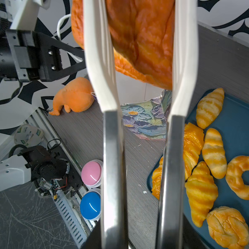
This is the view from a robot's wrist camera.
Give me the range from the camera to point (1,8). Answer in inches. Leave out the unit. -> 9.3
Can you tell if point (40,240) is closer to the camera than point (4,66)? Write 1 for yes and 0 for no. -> 0
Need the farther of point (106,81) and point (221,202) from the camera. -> point (221,202)
